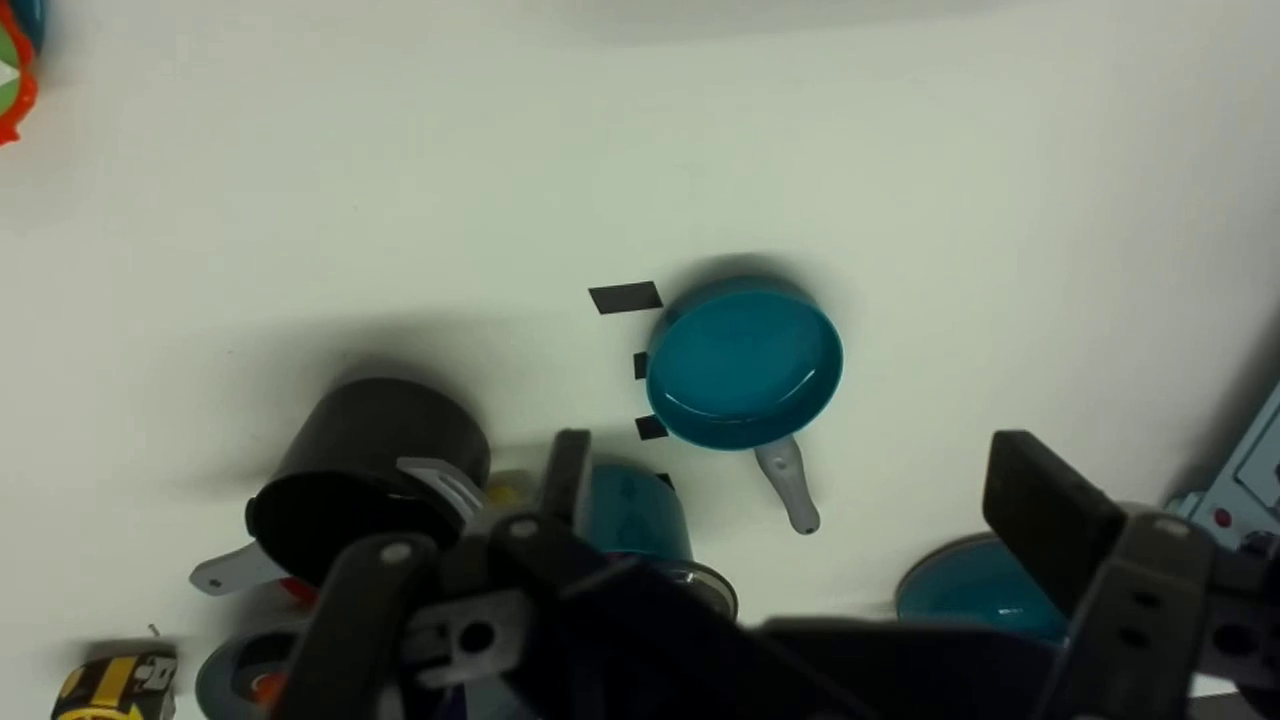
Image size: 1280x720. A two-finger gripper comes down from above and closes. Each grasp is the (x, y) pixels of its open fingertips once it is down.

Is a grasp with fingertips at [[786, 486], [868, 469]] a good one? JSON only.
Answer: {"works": false, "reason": "finger_hits_object"}

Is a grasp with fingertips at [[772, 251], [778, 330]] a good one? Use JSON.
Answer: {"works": true}

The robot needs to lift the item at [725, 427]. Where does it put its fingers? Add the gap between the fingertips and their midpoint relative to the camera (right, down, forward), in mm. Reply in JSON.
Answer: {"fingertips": [[724, 454], [760, 389]], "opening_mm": 56, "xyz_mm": [63, 39, 469]}

